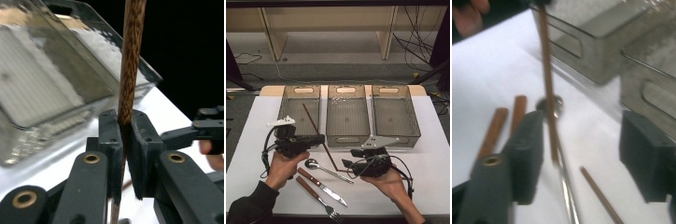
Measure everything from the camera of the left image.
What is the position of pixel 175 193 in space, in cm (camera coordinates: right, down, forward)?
(1.7, 2.2, 5.6)

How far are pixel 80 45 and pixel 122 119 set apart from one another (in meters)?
0.27

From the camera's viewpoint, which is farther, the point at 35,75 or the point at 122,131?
the point at 35,75

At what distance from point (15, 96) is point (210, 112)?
25.2cm

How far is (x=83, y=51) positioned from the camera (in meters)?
0.33

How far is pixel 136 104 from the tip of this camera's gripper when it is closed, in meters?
0.34

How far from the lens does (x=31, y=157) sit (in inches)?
9.39

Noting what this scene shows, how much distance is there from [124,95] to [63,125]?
0.17m

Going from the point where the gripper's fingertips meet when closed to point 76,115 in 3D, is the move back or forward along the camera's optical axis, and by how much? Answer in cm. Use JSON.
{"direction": "forward", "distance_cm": 14.2}

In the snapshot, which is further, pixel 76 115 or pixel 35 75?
pixel 35 75

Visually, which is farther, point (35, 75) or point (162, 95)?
point (162, 95)

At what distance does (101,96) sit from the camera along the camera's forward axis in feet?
0.98

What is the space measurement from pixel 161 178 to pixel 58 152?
0.717 ft

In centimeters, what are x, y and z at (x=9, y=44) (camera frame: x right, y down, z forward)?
(-18.3, -12.1, 35.1)

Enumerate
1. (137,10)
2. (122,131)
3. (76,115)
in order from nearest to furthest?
(137,10) < (122,131) < (76,115)

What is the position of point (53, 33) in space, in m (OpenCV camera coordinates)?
(-0.099, -0.134, 0.337)

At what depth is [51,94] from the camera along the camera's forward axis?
326 mm

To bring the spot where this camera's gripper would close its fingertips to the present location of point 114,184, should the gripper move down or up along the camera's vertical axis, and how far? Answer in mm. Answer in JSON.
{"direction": "down", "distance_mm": 21}

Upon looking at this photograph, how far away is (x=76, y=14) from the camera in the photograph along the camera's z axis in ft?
1.58

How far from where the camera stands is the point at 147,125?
8.9 cm

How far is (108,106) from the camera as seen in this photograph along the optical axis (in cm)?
33.2

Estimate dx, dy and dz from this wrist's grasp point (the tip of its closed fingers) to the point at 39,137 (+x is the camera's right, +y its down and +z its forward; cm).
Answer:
(-8.3, 2.1, 9.8)

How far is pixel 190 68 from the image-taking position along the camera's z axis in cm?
93.7

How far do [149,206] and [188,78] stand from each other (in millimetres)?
784

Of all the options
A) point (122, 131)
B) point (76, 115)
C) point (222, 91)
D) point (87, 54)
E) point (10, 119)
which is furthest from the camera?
point (222, 91)

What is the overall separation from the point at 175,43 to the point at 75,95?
76.4cm

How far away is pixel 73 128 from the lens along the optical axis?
0.887ft
